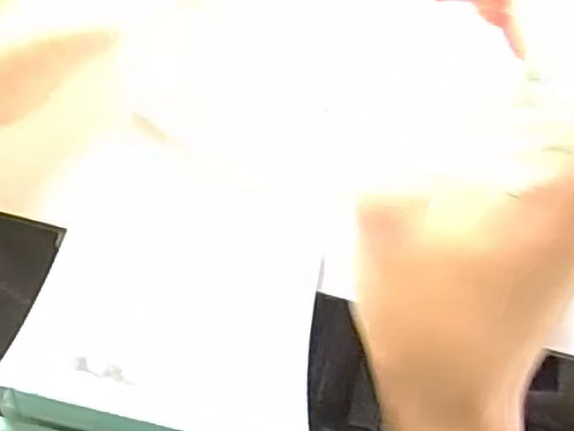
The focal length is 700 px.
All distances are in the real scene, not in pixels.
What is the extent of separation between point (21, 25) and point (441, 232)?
0.100 metres

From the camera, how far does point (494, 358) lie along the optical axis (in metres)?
0.178

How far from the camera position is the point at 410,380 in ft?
0.612

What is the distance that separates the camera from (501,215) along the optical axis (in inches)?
6.41

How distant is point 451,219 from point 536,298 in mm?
29

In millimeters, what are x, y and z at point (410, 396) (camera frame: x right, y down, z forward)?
(34, 50, 189)

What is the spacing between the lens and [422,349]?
18.1cm

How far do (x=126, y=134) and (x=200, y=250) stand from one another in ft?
0.147

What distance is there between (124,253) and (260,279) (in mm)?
42

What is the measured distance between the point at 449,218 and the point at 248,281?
0.243ft

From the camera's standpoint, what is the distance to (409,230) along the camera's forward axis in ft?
0.558

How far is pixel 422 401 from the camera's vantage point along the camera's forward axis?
188 mm

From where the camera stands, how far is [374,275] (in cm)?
17.8

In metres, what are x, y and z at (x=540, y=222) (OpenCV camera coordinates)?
(0.058, 0.002, 0.162)

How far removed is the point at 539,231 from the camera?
16.2 cm

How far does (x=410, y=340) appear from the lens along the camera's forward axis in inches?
7.14

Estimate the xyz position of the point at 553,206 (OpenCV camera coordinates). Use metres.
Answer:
(0.060, -0.001, 0.160)

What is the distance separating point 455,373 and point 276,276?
0.064 metres
